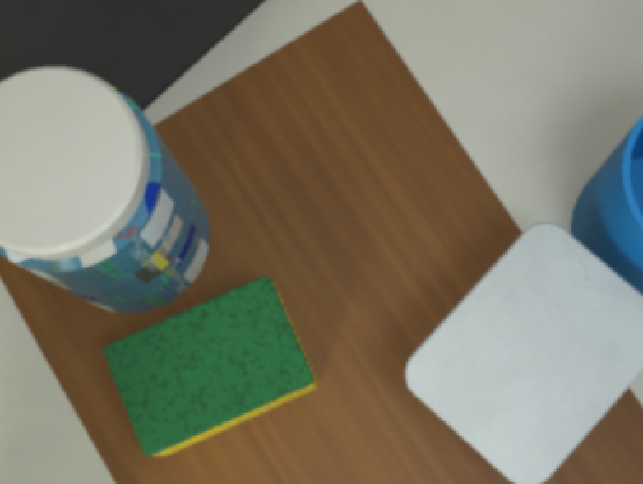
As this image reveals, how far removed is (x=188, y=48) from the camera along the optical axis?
1.647 feet

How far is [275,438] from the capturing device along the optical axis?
458mm

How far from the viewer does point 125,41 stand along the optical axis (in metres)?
0.505

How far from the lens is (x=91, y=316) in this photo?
479 millimetres

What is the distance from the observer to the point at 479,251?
0.476m

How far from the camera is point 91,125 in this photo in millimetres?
355

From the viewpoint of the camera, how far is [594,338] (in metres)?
0.396
